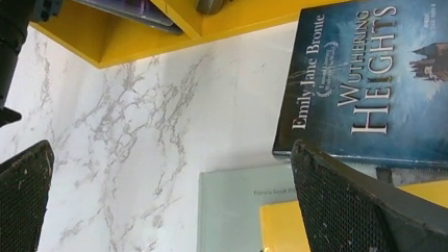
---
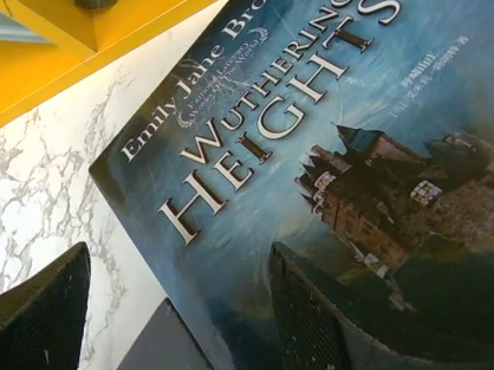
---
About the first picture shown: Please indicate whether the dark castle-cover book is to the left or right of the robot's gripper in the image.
right

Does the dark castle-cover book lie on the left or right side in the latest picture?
right

